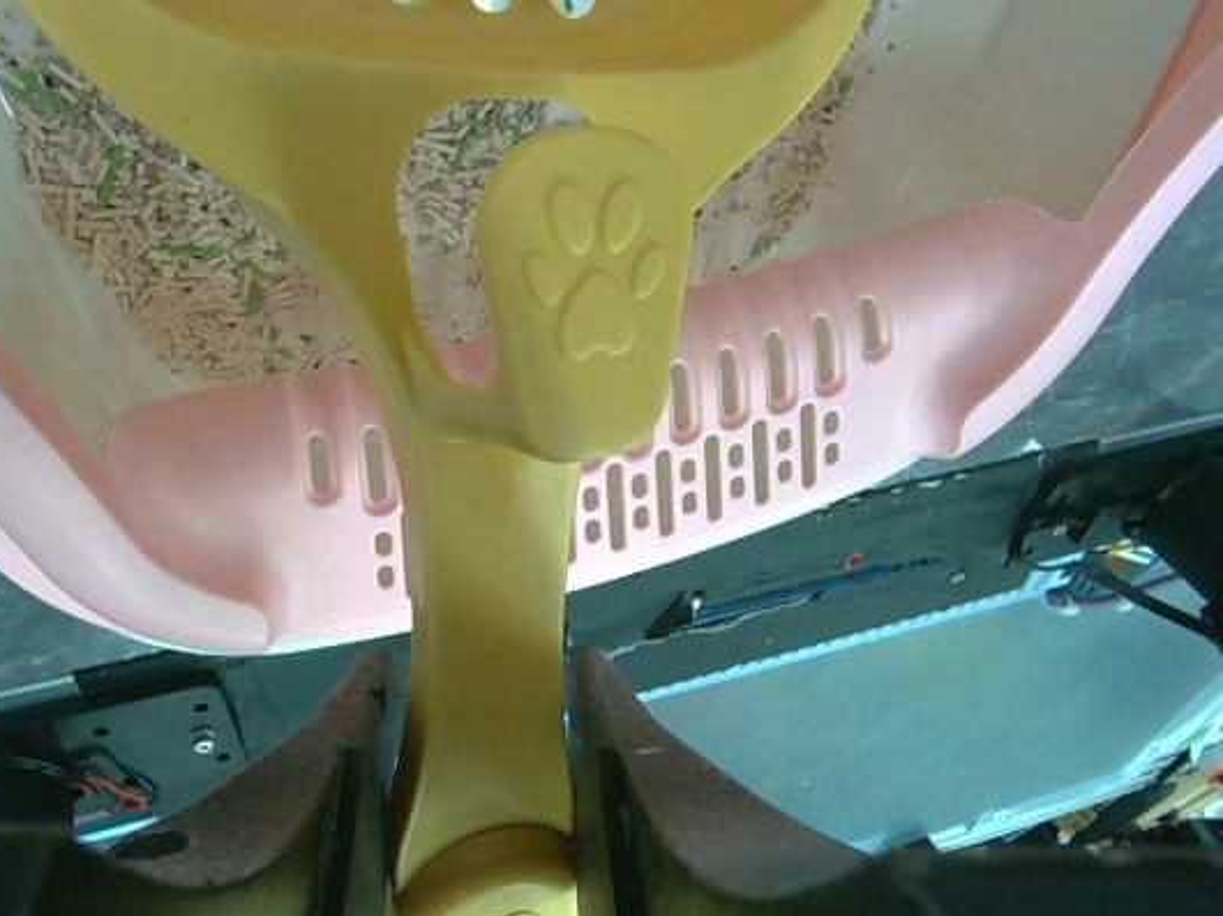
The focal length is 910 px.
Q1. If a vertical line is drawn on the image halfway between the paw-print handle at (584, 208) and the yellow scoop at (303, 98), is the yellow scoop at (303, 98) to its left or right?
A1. left

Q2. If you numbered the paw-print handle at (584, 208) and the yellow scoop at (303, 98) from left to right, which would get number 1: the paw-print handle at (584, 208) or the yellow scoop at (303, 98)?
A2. the yellow scoop

